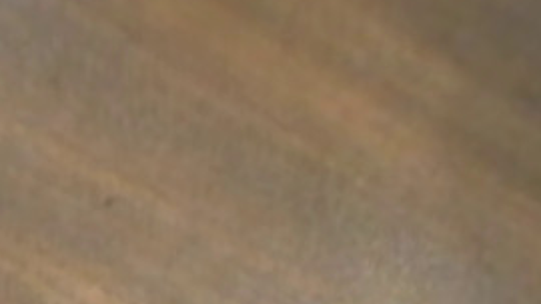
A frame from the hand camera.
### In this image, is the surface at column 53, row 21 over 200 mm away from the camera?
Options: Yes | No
Yes

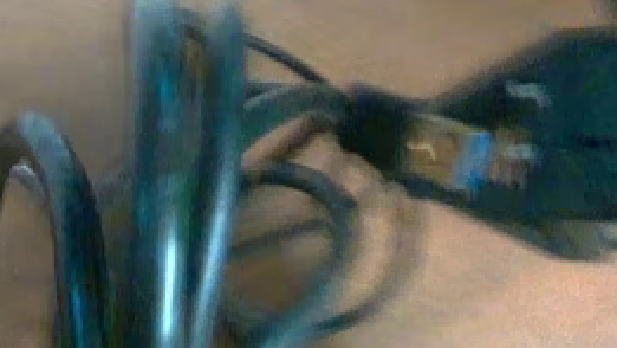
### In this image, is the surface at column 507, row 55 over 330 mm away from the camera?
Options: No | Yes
Yes

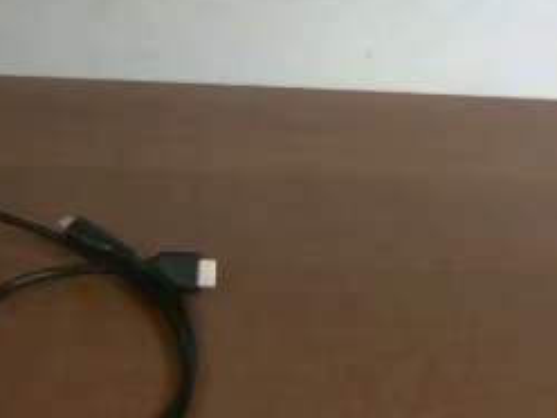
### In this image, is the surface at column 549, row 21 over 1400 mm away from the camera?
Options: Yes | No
No

